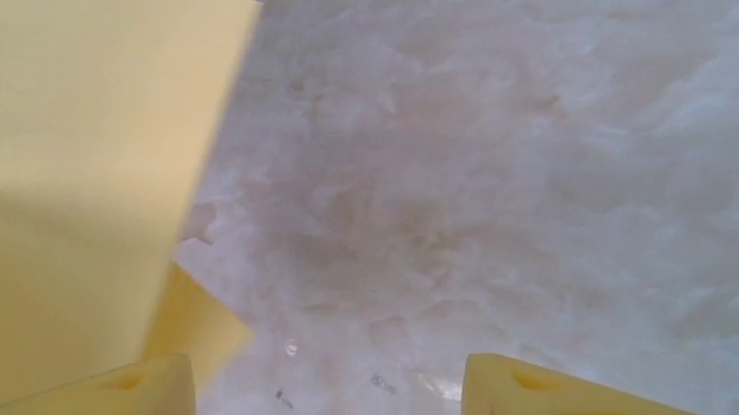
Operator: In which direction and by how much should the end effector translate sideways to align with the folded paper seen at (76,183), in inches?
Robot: left 3.0
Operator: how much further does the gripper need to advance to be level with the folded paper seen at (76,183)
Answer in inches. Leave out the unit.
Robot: 3.1
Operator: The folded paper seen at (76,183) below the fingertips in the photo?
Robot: no
